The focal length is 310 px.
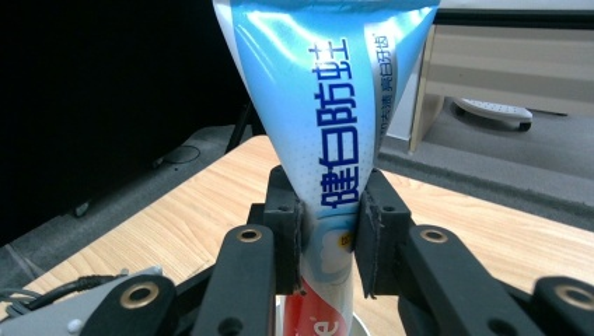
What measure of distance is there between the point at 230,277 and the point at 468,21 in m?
1.15

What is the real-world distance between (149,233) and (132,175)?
4.111 ft

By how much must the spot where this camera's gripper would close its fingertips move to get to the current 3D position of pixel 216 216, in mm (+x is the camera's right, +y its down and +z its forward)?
(-117, 59, 298)

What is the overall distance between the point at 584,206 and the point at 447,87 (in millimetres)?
696

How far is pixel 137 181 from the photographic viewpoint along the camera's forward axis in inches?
62.29

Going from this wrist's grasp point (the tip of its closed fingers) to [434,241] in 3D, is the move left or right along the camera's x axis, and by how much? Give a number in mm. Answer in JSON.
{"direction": "right", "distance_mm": 22}

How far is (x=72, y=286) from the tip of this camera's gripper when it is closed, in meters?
0.17

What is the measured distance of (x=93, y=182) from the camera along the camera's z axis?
133.5 centimetres

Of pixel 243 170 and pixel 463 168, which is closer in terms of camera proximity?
pixel 243 170

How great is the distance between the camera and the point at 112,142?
1.33 m

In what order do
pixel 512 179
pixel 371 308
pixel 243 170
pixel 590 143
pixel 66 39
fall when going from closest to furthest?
pixel 371 308 → pixel 243 170 → pixel 66 39 → pixel 512 179 → pixel 590 143

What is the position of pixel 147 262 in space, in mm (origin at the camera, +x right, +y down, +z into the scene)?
(-174, 111, 355)

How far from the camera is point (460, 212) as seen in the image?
0.38 m

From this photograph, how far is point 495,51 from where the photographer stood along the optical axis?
1.15 m

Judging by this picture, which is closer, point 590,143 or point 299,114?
point 299,114

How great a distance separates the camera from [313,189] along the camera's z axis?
0.08 m

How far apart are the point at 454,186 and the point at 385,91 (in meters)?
1.42

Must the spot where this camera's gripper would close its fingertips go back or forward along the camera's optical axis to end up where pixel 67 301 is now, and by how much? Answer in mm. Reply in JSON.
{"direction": "forward", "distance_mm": 52}

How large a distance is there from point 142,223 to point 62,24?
39.79 inches

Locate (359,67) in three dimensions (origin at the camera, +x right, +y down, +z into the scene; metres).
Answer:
(0.015, -0.024, 0.072)

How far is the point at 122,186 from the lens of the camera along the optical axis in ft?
5.07

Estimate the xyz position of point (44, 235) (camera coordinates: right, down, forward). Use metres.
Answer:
(-1.079, 0.292, 1.292)

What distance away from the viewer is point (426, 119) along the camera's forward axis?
1.62 meters

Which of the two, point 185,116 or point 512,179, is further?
point 185,116

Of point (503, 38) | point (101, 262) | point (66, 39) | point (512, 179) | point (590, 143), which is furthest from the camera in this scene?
point (590, 143)

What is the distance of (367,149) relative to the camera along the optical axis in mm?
78

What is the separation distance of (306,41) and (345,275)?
68 mm
